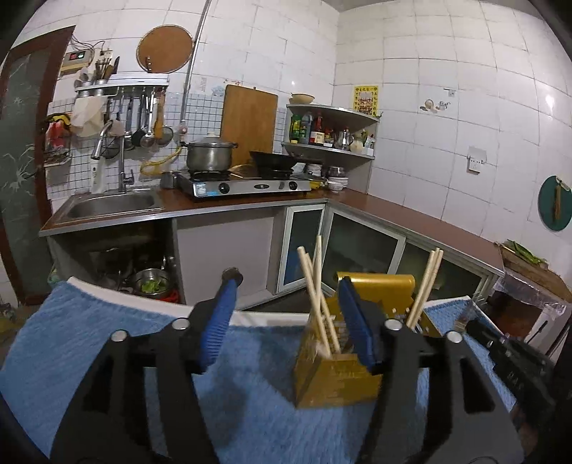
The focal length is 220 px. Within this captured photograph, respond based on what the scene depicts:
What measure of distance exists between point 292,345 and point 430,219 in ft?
4.491

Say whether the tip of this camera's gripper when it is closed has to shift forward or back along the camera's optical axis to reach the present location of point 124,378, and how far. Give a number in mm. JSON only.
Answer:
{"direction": "back", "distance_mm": 89}

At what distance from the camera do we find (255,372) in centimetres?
26.0

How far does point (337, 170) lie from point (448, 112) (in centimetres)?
104.5

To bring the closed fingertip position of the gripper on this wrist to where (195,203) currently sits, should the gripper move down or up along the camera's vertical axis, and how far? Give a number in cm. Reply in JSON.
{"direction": "up", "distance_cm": 14.3}

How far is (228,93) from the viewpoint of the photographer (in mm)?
1263

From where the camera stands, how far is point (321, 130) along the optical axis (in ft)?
5.290

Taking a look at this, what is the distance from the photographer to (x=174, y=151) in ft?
3.942

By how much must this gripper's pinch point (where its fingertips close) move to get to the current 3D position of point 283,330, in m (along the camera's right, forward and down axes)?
(-0.004, 0.215, 0.140)

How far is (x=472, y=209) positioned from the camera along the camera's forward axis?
1088 mm

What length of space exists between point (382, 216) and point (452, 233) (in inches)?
18.23

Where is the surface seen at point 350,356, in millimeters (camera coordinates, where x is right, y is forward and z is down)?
(58, 169, 117)

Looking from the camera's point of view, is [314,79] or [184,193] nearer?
[184,193]

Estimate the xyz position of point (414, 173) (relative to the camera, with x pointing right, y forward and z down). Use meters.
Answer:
(0.956, 1.407, -0.405)

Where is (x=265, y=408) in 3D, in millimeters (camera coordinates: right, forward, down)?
(-25, 206, 226)

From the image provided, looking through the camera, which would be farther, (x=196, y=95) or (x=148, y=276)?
(x=196, y=95)

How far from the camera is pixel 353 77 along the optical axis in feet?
5.318

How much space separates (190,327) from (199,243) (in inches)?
38.97

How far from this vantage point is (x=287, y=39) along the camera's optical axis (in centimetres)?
133.6

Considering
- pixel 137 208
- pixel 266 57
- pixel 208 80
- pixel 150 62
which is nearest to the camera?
pixel 137 208

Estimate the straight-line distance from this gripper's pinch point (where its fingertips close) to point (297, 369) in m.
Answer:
0.188

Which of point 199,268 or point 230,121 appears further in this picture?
point 230,121

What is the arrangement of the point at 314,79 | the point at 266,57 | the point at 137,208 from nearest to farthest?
the point at 137,208
the point at 266,57
the point at 314,79

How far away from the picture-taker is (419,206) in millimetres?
1415

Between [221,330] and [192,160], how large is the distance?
108.7cm

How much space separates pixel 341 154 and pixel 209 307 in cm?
192.7

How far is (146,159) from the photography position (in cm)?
108.7
